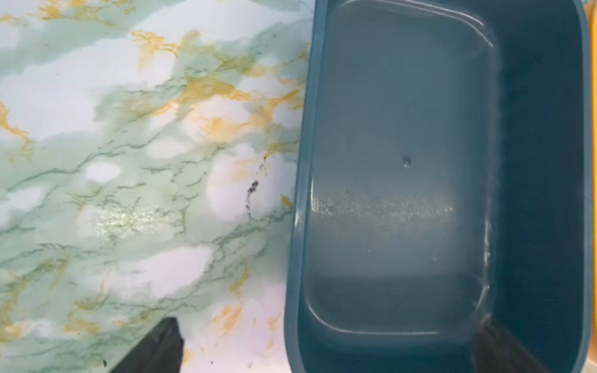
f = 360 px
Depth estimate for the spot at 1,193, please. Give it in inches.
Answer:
Somewhere near 8.3 inches.
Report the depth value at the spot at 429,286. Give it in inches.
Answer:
Depth: 9.7 inches.
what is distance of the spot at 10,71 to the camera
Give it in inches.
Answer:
8.2 inches from the camera.
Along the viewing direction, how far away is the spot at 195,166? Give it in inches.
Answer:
Roughly 8.9 inches from the viewpoint.
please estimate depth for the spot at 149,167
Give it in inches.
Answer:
Its depth is about 8.7 inches.
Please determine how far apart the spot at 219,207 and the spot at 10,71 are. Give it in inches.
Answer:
roughly 5.4 inches
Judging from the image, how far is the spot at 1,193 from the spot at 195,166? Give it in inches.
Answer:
Roughly 3.9 inches in a straight line.
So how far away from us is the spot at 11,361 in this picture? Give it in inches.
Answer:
8.5 inches.
